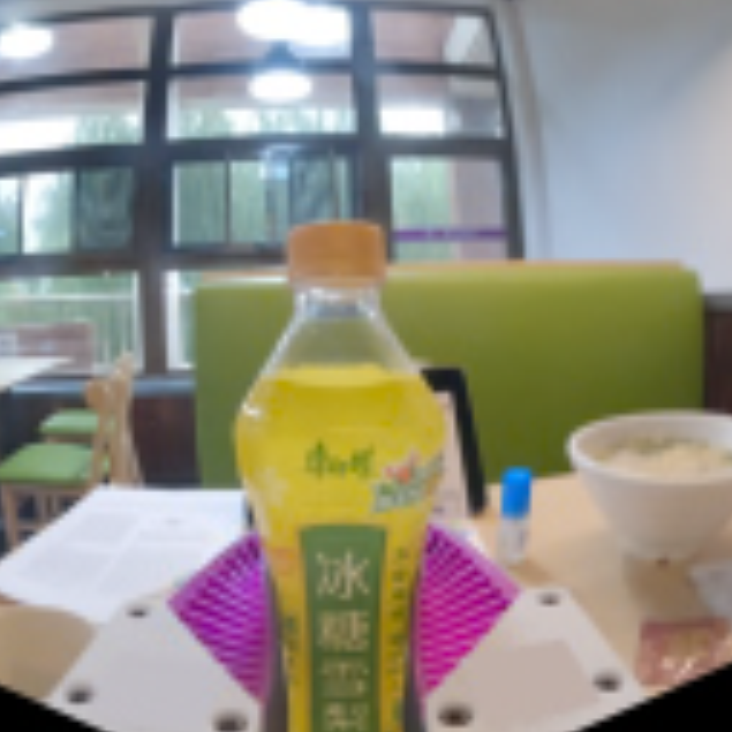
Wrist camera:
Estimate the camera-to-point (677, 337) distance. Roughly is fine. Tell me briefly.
Around 46 inches.
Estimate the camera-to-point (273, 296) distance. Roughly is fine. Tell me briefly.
Around 43 inches.
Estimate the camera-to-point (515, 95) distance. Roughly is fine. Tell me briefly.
Around 91 inches.
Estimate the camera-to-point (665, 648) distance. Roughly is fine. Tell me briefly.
Around 9 inches.
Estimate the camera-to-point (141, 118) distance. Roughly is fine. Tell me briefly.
Around 91 inches.
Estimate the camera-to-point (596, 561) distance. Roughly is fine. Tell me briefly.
Around 14 inches.
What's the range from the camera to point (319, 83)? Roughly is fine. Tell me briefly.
Point (319, 83) sits about 98 inches away.
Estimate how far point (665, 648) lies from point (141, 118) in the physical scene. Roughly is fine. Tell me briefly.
Looks like 116 inches.
